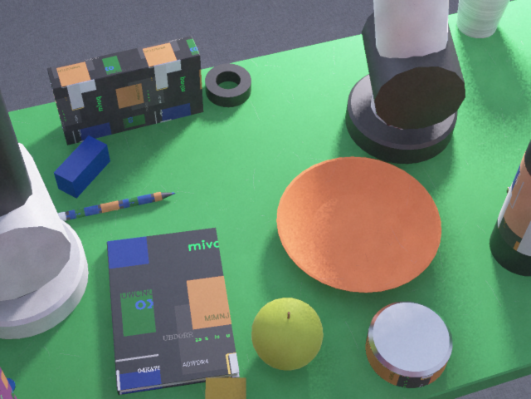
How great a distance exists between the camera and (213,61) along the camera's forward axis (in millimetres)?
2423

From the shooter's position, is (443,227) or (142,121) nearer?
(443,227)

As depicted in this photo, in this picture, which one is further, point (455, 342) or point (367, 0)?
point (367, 0)

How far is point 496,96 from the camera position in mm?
1102

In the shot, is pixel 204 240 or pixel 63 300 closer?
pixel 63 300

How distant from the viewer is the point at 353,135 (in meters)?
1.040

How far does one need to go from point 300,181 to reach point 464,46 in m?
0.340

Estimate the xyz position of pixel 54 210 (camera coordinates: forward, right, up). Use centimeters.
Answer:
(82.6, -20.5, -1.1)

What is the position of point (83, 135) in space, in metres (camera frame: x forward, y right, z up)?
(1.035, -0.221, 0.077)

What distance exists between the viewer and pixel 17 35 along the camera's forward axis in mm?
2469

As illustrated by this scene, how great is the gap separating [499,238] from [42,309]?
492 mm

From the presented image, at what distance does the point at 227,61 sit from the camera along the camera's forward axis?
242.2 centimetres

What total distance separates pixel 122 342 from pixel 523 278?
17.34 inches

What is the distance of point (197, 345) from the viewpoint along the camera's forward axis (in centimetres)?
87.2

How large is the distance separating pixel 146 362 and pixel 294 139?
1.129ft

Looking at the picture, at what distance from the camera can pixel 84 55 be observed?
2427 millimetres

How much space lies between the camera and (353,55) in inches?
44.95
